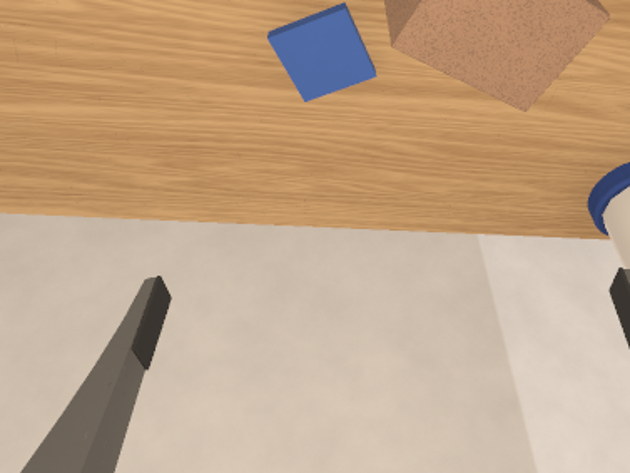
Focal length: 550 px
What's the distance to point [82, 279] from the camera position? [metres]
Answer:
approx. 0.592 metres
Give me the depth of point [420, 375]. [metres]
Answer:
approx. 0.537 metres
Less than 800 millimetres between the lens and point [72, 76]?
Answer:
yes
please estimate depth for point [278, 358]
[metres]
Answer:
approx. 0.544 metres
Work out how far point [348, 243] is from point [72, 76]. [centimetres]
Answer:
approx. 33.6 centimetres
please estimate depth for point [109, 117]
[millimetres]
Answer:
approx. 431 millimetres
